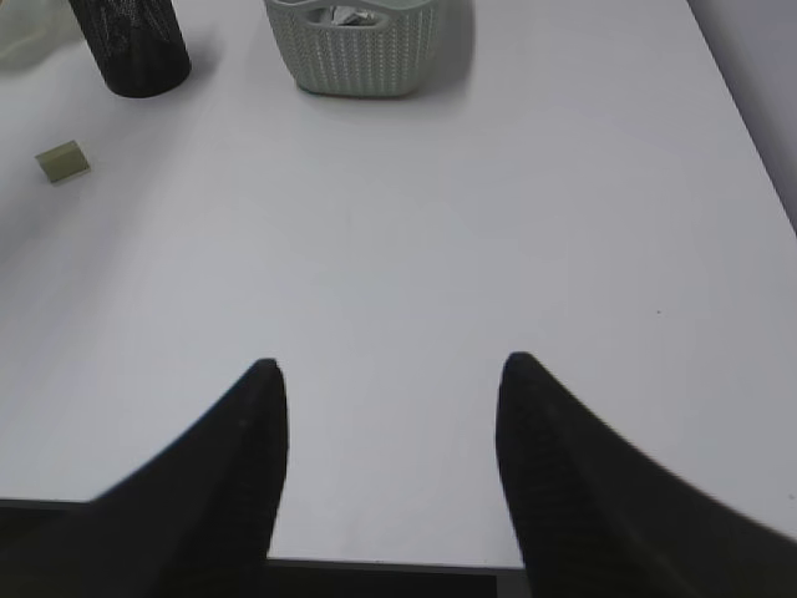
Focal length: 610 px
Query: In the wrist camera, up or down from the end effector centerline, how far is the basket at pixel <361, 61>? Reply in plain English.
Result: In the gripper's frame, the basket at pixel <361, 61> sits relative to its pointing line, up or down, at 0.026 metres up.
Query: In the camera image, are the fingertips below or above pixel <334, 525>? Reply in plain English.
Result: In the camera image, the fingertips are above pixel <334, 525>.
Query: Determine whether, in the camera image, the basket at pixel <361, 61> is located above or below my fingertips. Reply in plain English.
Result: The basket at pixel <361, 61> appears above the fingertips in the camera image.
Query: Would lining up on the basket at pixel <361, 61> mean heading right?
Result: no
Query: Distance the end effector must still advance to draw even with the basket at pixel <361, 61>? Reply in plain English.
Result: The remaining forward travel before the fingers are even with the basket at pixel <361, 61> is 0.423 metres.
